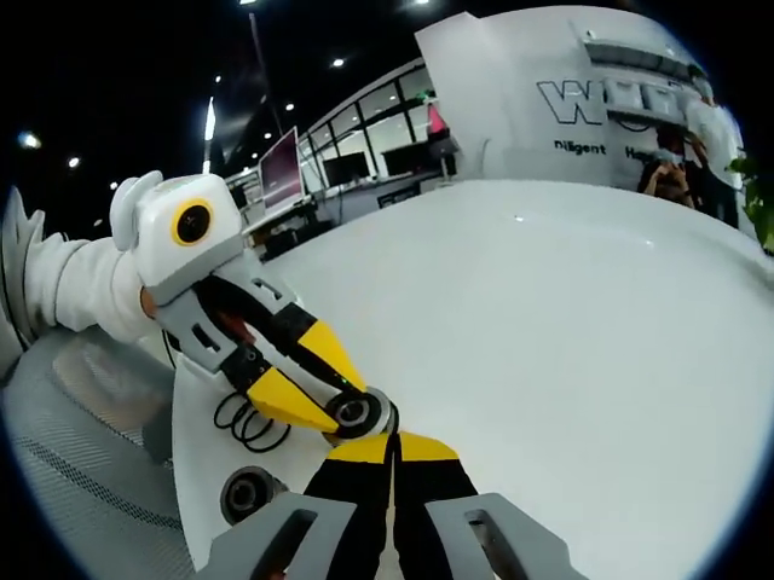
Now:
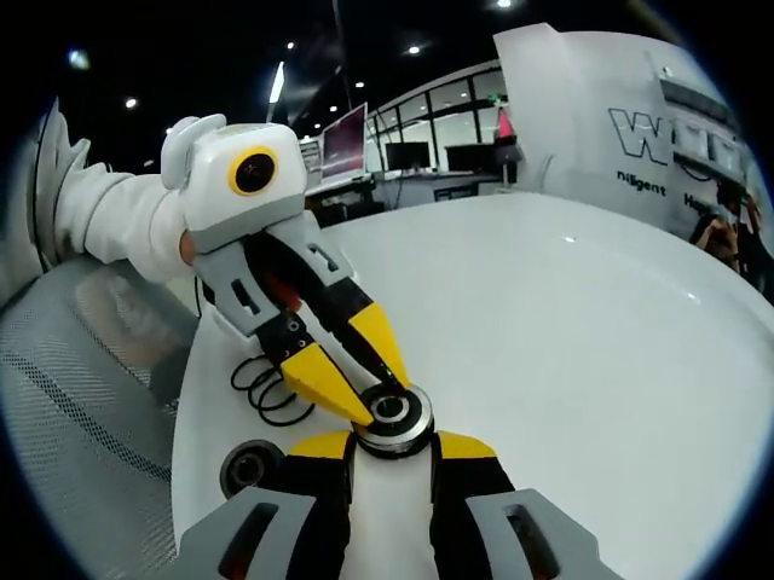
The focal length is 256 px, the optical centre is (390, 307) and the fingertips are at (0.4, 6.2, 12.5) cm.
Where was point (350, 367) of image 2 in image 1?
[310, 384]
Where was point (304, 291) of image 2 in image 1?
[256, 323]
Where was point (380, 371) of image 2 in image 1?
[336, 381]
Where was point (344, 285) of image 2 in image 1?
[289, 310]
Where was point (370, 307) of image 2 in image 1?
[316, 325]
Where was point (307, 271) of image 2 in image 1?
[255, 304]
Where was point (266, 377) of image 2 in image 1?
[244, 411]
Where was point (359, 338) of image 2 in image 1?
[311, 355]
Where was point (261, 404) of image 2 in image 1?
[244, 435]
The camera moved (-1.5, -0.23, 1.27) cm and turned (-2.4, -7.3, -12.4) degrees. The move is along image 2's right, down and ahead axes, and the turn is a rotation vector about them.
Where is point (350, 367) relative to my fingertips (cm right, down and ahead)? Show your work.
Match in image 1: (310, 384)
Lens distortion: too large to triangulate
Estimated depth ≈ 17.8 cm
Right of the camera ≈ -2.9 cm
Down from the camera ≈ 4.4 cm
Offset = (right, down, depth) − fingertips = (-2.9, 4.4, 17.8) − (0.4, 6.2, 12.5) = (-3.3, -1.8, 5.3) cm
Would closing now pinch that exact spot? no
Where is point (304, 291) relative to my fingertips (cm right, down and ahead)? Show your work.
Match in image 1: (256, 323)
Lens distortion: small
Corrected for the turn = (256, 323) rotated by (2.4, 7.3, 12.4) degrees = (296, 288)
Shift in x = 296 − 304 = -8 px, too small to triangulate
Estimated depth ≈ 15.0 cm
Right of the camera ≈ -5.2 cm
Down from the camera ≈ -0.9 cm
Offset = (right, down, depth) − fingertips = (-5.2, -0.9, 15.0) − (0.4, 6.2, 12.5) = (-5.6, -7.1, 2.5) cm
Would closing now pinch that exact spot? no
